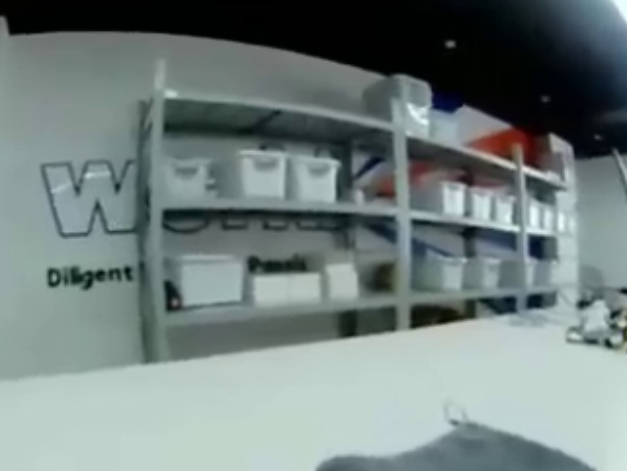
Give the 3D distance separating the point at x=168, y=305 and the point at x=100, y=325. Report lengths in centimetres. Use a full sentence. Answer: The point at x=100, y=325 lies at a distance from the point at x=168, y=305 of about 46.1 centimetres.
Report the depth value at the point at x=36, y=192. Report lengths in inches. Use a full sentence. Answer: In this image, the depth of the point at x=36, y=192 is roughly 79.1 inches.
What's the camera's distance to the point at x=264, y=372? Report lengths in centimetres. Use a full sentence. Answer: The point at x=264, y=372 has a depth from the camera of 74.5 centimetres.
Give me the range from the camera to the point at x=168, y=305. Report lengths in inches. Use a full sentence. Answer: In this image, the depth of the point at x=168, y=305 is roughly 85.5 inches.
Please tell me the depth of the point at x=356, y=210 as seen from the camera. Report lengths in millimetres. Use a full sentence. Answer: Measured from the camera, the point at x=356, y=210 is 2452 millimetres away.
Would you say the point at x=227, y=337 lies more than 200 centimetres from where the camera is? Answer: Yes.
